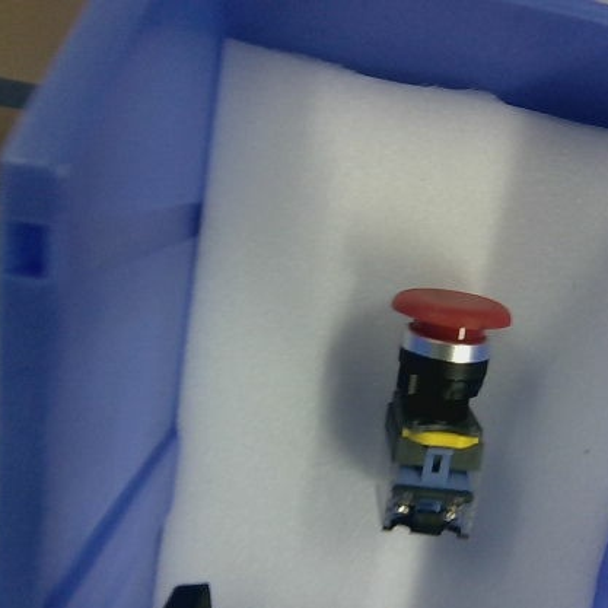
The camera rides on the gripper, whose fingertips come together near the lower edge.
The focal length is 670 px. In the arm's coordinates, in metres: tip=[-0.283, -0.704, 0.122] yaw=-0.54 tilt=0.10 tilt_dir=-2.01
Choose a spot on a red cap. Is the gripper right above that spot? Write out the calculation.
Red cap: pixel (454, 317)
Going straight down, the gripper lands at: (399, 488)
Gap right in the image ≈ 0.017 m
Gap up in the image ≈ 0.057 m
Image right, in the arm's axes = (cos(yaw), sin(yaw)) = (cos(-0.54), sin(-0.54)) = (0.858, -0.514)
Image up, in the arm's axes = (-sin(yaw), cos(yaw)) = (0.514, 0.858)
Move = gap right * image right + gap up * image up = 0.017 * (0.858, -0.514) + 0.057 * (0.514, 0.858) = (0.044, 0.040) m
Target = tip + move = (-0.283, -0.704) + (0.044, 0.040) = (-0.239, -0.664) m
Length of the move = sqrt(0.044^2 + 0.040^2) = 0.059 m
Lined up (within 0.02 m)? 0.059 >= 0.02, so no
